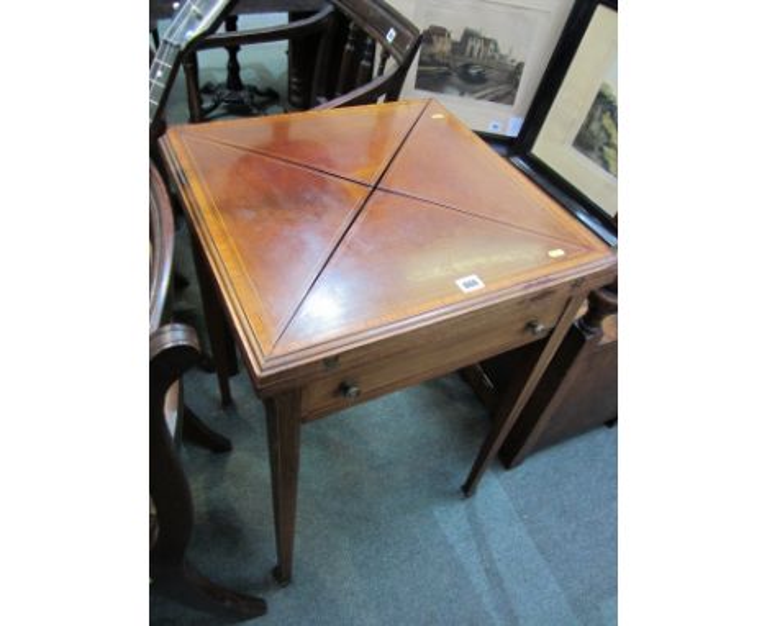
I want to know how far the table apron @ (433,353) is from the camera.

89.1 cm

